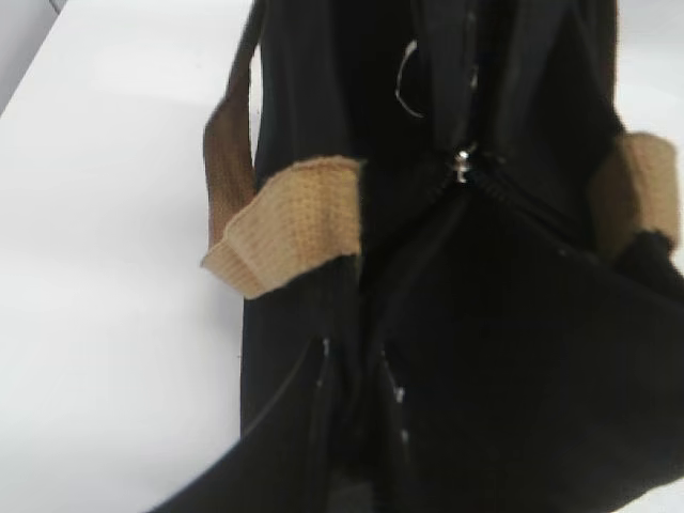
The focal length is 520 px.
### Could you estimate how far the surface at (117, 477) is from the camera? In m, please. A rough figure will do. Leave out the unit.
0.22

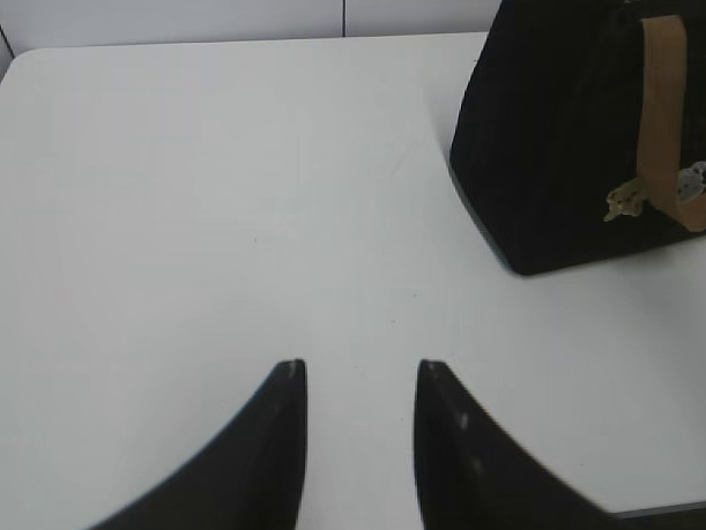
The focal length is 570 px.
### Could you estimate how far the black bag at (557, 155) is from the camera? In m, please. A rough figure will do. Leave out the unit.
0.37

